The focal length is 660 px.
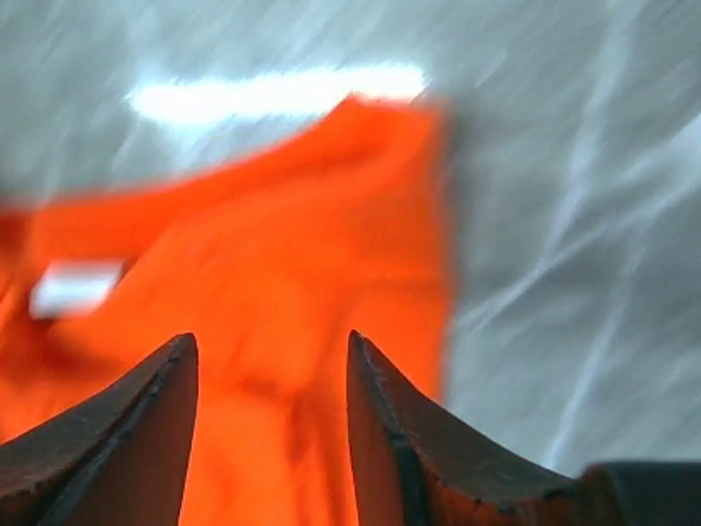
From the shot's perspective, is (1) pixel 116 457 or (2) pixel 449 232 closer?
(1) pixel 116 457

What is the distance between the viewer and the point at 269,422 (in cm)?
20.2

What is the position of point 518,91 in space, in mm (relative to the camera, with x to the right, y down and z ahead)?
(43, -44, 176)

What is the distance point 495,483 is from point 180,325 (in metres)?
0.151

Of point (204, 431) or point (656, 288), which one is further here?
point (204, 431)

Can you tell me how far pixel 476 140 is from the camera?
181 mm

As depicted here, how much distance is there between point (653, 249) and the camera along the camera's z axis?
0.176m

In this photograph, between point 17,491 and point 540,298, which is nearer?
point 17,491

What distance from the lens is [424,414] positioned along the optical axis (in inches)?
3.89

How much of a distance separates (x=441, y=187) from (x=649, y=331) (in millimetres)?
67

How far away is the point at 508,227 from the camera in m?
0.184

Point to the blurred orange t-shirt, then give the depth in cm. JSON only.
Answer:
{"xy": [246, 241], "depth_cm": 19.3}

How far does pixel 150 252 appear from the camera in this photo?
20.1 centimetres

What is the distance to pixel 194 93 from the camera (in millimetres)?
200

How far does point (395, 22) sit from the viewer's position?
7.08 inches

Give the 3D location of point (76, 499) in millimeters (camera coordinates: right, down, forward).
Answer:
(-29, 25, 67)

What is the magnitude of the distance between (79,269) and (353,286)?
90 mm
